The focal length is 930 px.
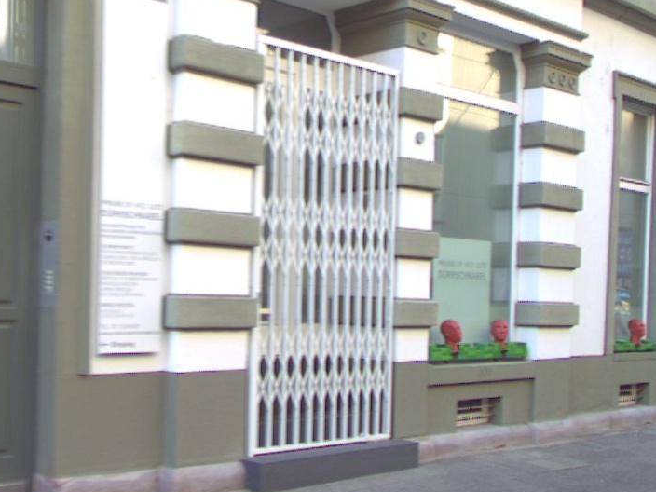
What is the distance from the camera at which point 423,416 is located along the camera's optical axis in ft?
25.0

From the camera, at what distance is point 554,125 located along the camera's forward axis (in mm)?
8982

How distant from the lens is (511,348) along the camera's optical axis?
28.5ft

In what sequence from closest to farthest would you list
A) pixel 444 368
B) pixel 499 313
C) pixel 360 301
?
pixel 360 301
pixel 444 368
pixel 499 313

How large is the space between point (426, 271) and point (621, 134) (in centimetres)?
360

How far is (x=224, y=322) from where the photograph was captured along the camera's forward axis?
19.9 ft

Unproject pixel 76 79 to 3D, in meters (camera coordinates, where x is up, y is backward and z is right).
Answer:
(0.96, -5.40, -1.49)

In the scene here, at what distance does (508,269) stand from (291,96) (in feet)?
9.94

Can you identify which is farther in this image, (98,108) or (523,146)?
(523,146)

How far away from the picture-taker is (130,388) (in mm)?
5630

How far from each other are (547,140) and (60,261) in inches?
205

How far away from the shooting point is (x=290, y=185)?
21.7 ft

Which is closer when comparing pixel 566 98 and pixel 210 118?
pixel 210 118

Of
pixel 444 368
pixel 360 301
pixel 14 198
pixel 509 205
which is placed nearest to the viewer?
pixel 14 198

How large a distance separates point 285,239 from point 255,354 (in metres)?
0.81

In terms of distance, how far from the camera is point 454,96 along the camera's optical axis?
27.5 ft

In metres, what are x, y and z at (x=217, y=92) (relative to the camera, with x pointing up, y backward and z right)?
(0.97, -6.08, -0.73)

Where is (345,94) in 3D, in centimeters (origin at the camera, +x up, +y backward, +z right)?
(106, -697, 10)

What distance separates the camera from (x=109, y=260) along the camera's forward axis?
5.50 m

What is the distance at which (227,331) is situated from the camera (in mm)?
6121

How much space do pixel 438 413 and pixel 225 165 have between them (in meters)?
2.95

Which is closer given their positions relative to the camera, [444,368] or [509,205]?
[444,368]

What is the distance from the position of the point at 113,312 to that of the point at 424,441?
3.07 meters
